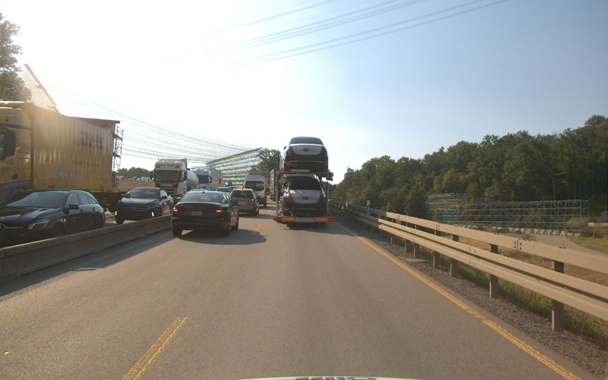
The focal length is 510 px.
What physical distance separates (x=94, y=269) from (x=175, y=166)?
33.3 m

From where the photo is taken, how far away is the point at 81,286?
797 centimetres

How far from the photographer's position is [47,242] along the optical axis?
9680 millimetres

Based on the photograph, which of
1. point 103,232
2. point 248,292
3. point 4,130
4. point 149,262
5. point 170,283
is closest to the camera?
point 248,292

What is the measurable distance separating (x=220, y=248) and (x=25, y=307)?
719cm

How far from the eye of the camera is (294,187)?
2132cm

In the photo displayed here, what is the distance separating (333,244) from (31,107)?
418 inches

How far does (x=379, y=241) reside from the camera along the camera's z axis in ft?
53.8

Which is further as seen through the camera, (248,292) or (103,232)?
(103,232)

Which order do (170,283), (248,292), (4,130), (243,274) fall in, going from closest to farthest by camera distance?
1. (248,292)
2. (170,283)
3. (243,274)
4. (4,130)

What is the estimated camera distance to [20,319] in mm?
6004

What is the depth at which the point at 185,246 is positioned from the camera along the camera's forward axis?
13.7 meters

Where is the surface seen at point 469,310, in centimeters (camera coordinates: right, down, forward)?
(208, 154, 665)

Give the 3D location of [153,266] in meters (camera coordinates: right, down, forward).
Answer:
(-3.10, 1.50, 10.17)

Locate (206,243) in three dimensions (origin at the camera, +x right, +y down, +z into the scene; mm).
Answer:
(-2912, 1549, 14587)

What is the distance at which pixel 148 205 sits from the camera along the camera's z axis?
70.0ft

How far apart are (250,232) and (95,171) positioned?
790cm

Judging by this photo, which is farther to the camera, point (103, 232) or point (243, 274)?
point (103, 232)

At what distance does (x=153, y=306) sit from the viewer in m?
6.70

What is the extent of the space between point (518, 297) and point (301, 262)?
4.42m

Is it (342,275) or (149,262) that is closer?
(342,275)

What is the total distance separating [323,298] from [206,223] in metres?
9.25

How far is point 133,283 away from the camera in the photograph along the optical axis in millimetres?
8228
